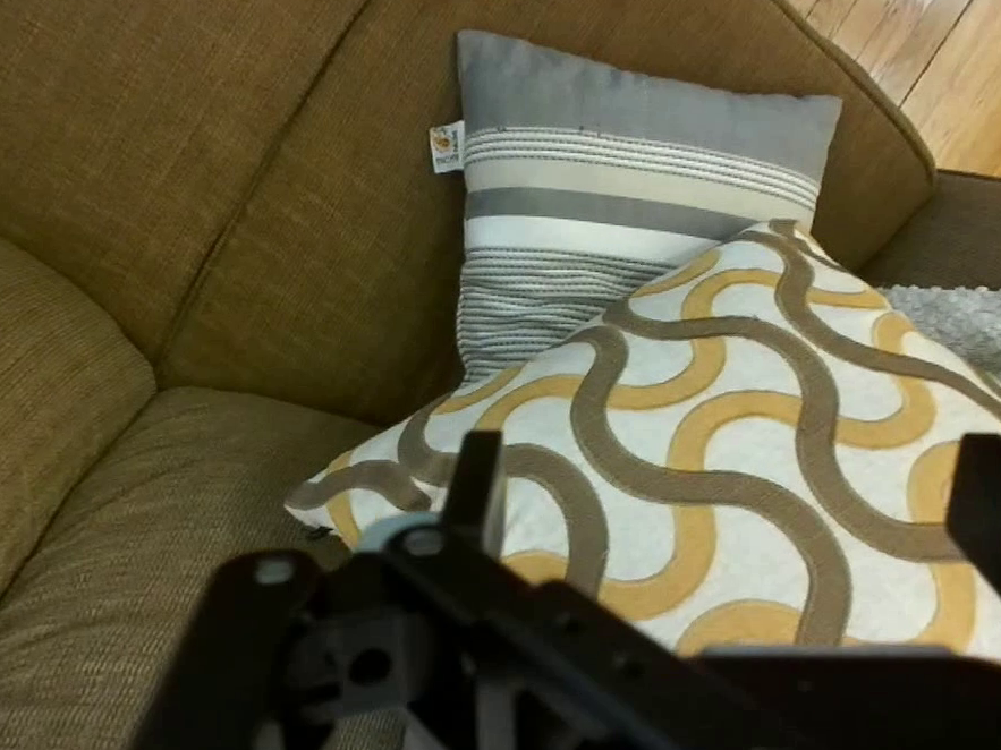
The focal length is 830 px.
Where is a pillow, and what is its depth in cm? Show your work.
Location: (629, 163)
Edges: (466, 206), (814, 208)
Size in the image = sqrt((814 - 466)^2 + (208 - 206)^2) = 348 px
Actual size ≈ 31.5 cm
Distance = focal length * actual size / size in the image = 830 * 31.5 / 348 = 75.1 cm
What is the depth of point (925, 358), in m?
0.530
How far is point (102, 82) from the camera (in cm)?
67.5
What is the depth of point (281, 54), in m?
0.699
